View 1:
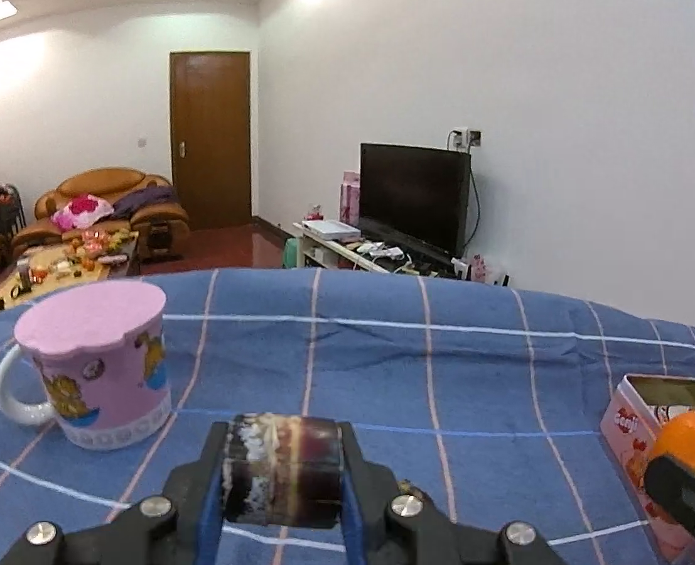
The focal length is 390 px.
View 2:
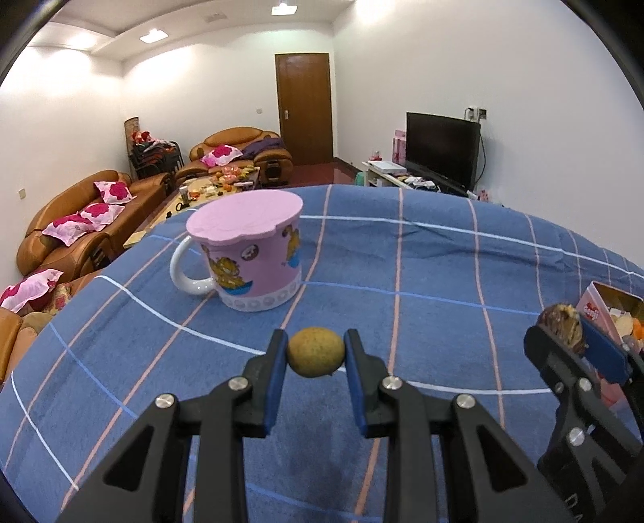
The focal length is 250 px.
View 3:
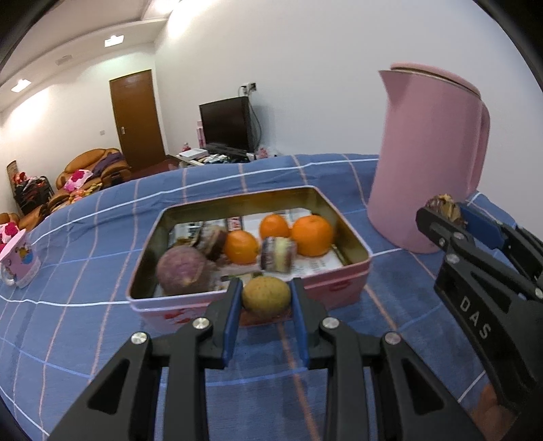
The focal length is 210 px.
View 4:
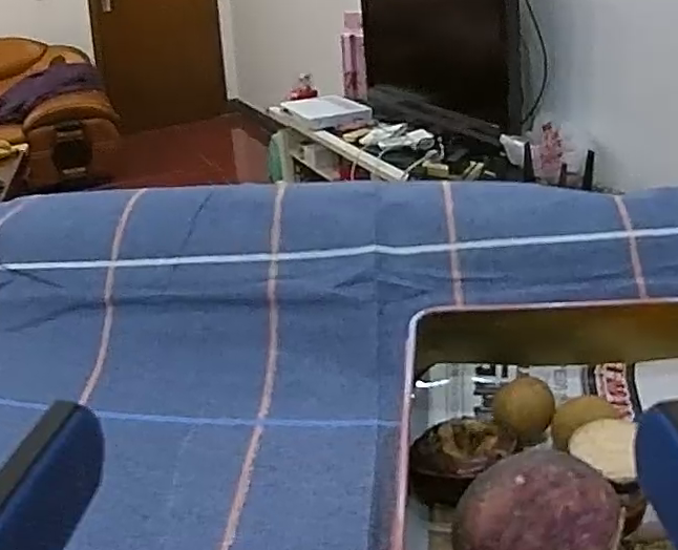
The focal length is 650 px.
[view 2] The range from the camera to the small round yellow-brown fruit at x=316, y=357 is 9.9 cm.
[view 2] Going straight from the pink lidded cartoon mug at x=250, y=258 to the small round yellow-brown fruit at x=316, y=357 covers 10.2 cm.
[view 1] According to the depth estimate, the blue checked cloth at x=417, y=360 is 28.4 cm from the camera.
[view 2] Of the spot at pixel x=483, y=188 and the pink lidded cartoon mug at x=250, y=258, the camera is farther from the spot at pixel x=483, y=188.
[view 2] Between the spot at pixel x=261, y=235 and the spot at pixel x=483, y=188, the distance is 162.7 cm.
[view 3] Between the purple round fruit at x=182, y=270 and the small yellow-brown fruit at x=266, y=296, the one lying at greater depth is the purple round fruit.
